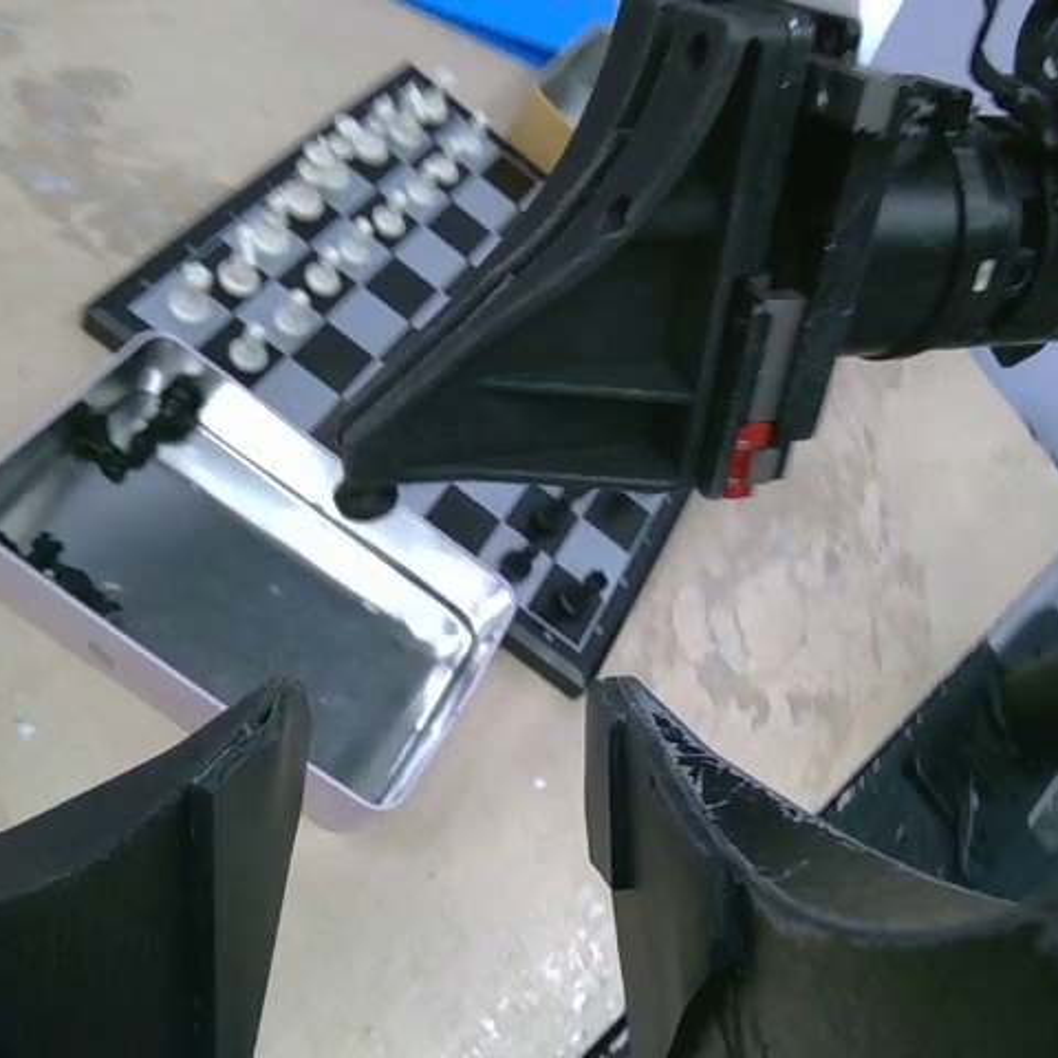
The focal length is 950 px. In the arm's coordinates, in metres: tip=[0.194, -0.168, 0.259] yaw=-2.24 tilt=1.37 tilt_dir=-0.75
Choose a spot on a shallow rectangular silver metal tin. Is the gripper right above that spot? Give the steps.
Shallow rectangular silver metal tin: pixel (270, 589)
Going straight down, the gripper lands at: (213, 914)
Offset right in the image: about 0.003 m
Offset up in the image: about 0.131 m
Image right, in the arm's axes = (cos(yaw), sin(yaw)) = (cos(-2.24), sin(-2.24)) = (-0.620, -0.784)
Image up, in the arm's axes = (-sin(yaw), cos(yaw)) = (0.784, -0.620)
Move = offset right * image right + offset up * image up = 0.003 * (-0.620, -0.784) + 0.131 * (0.784, -0.620) = (0.101, -0.084) m
Target = tip + move = (0.194, -0.168) + (0.101, -0.084) = (0.295, -0.252) m
Length of the move = sqrt(0.101^2 + (-0.084)^2) = 0.131 m
Lined up (within 0.02 m)? 0.131 >= 0.02, so no
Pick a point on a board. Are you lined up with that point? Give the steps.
Board: pixel (587, 538)
Going straight down, the gripper lands at: (213, 914)
Offset right in the image: about 0.152 m
Offset up in the image: about 0.184 m
Image right, in the arm's axes = (cos(yaw), sin(yaw)) = (cos(-2.24), sin(-2.24)) = (-0.620, -0.784)
Image up, in the arm's axes = (-sin(yaw), cos(yaw)) = (0.784, -0.620)
Move = offset right * image right + offset up * image up = 0.152 * (-0.620, -0.784) + 0.184 * (0.784, -0.620) = (0.050, -0.233) m
Target = tip + move = (0.194, -0.168) + (0.050, -0.233) = (0.244, -0.401) m
Length of the move = sqrt(0.050^2 + (-0.233)^2) = 0.238 m
Lined up (within 0.02 m)? 0.238 >= 0.02, so no
